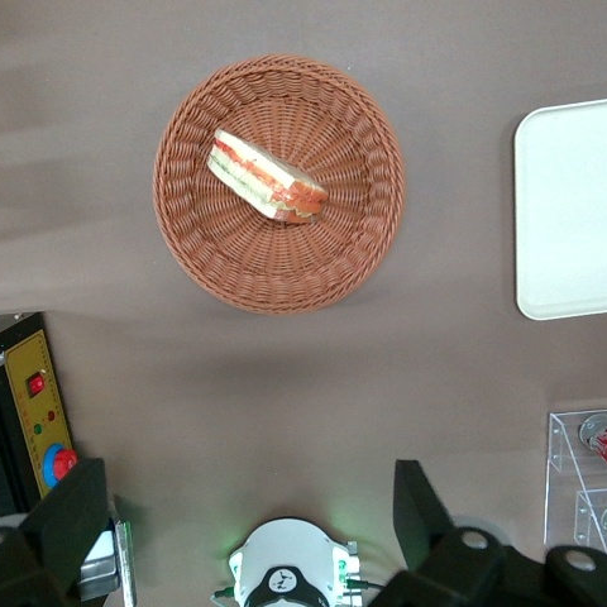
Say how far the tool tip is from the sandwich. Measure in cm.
That's about 39.0 cm.

